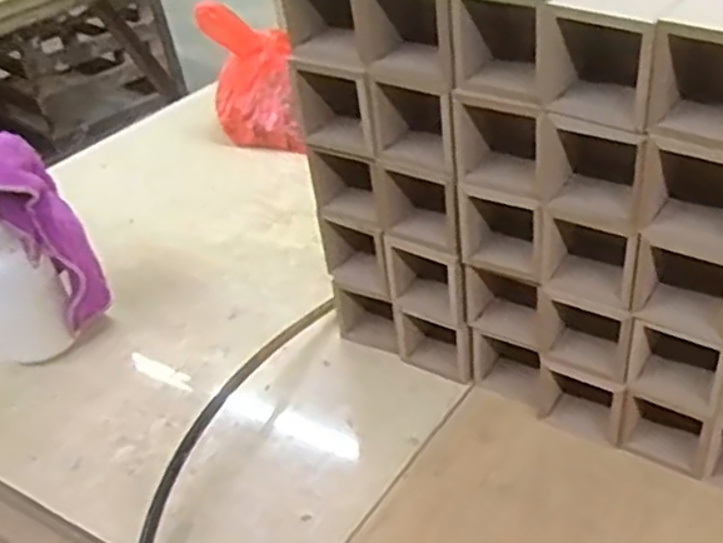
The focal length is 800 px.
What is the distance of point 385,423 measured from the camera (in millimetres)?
587

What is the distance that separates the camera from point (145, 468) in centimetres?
58.6

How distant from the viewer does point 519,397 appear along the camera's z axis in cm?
59.0

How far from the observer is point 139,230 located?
83.3 centimetres

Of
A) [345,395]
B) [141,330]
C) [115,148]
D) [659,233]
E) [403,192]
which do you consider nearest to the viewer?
[659,233]

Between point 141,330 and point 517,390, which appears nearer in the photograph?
point 517,390

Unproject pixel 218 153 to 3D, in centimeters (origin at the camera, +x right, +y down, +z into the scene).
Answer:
(-15.0, -12.8, 91.8)

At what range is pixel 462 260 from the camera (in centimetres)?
53.7

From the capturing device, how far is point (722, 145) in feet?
1.264

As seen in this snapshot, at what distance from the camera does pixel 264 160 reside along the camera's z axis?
0.920 m

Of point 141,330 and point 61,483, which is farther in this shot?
point 141,330

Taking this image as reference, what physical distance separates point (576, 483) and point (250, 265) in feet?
1.226

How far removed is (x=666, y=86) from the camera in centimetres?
39.5

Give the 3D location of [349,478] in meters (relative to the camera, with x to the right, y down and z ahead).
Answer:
(-0.005, 0.142, 0.552)

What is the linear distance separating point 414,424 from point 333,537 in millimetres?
104

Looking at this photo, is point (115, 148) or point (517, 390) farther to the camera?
point (115, 148)

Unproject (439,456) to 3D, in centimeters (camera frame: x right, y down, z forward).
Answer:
(5.7, 13.0, 55.7)

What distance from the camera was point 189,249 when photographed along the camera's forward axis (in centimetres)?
79.0

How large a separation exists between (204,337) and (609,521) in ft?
1.206

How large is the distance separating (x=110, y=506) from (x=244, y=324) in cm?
19.2

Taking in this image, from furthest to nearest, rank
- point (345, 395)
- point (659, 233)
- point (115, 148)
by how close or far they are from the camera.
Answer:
1. point (115, 148)
2. point (345, 395)
3. point (659, 233)

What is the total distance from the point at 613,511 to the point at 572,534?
34mm

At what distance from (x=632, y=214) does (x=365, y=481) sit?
0.834ft
